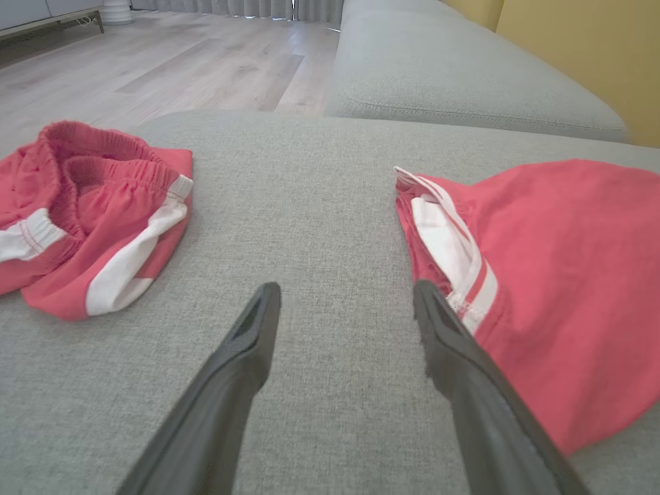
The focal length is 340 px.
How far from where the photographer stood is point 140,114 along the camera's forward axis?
1.320m

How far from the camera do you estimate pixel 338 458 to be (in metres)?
0.132

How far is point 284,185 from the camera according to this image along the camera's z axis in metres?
0.268

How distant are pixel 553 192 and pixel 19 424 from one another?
306 millimetres

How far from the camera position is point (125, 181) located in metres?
0.198

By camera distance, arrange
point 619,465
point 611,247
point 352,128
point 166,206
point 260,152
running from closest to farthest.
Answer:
1. point 619,465
2. point 611,247
3. point 166,206
4. point 260,152
5. point 352,128

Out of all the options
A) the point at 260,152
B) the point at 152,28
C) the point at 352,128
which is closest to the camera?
the point at 260,152

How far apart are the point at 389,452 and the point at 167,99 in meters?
1.665

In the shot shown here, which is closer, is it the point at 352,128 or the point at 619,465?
the point at 619,465

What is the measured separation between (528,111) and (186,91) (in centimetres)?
146.2

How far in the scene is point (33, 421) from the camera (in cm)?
14.1

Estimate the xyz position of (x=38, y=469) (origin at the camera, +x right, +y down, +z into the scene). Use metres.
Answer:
(-0.117, 0.089, 0.129)

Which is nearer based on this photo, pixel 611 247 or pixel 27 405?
pixel 27 405

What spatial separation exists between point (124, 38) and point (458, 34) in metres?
2.392

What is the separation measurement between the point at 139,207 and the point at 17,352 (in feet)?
0.306

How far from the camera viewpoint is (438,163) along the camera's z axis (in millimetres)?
300

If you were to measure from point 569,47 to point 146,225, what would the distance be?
1085 millimetres

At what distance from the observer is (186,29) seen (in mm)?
2612

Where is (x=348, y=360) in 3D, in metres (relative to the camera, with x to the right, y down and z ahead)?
(0.009, 0.055, 0.160)

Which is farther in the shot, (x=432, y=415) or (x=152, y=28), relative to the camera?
(x=152, y=28)

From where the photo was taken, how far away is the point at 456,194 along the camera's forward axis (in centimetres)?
21.6

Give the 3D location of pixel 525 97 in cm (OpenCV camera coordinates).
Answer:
(34.1, -26.1, 57.3)

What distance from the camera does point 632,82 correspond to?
621 mm
